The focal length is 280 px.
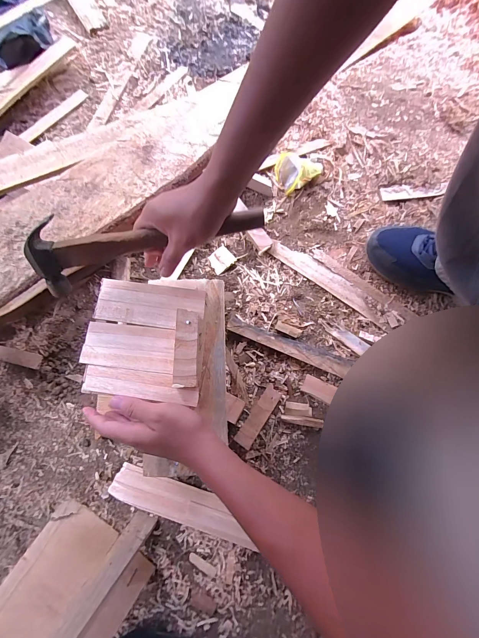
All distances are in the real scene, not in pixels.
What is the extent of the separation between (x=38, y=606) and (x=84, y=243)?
1.458 ft

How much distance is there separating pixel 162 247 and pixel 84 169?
0.275 metres

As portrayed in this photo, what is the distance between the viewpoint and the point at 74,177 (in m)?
0.475

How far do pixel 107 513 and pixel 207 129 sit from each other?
729 millimetres

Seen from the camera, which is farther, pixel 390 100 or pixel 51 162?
pixel 390 100

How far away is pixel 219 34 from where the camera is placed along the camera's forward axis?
68.9 cm

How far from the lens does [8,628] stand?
32.1cm

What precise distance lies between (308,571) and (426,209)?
62.4 cm

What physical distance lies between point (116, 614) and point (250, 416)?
1.017ft

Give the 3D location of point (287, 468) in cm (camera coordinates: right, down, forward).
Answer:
(8.2, 25.5, 47.7)

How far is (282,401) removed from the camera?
19.64 inches

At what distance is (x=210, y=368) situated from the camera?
399 millimetres

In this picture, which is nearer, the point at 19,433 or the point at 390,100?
the point at 19,433

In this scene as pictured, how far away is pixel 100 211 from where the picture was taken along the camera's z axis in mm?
487

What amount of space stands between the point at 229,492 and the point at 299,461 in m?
0.242

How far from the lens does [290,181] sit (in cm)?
58.8

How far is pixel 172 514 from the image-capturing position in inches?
18.03

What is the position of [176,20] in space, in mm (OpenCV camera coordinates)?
(-154, -733, 686)

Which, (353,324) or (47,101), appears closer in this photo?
(353,324)

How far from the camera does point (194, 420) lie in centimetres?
31.0

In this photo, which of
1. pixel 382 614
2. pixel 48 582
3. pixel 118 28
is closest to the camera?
pixel 382 614

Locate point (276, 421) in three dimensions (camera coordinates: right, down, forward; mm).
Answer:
(65, 180, 492)

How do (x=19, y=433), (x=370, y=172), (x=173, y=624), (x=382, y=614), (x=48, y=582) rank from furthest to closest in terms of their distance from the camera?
(x=370, y=172) → (x=19, y=433) → (x=173, y=624) → (x=48, y=582) → (x=382, y=614)
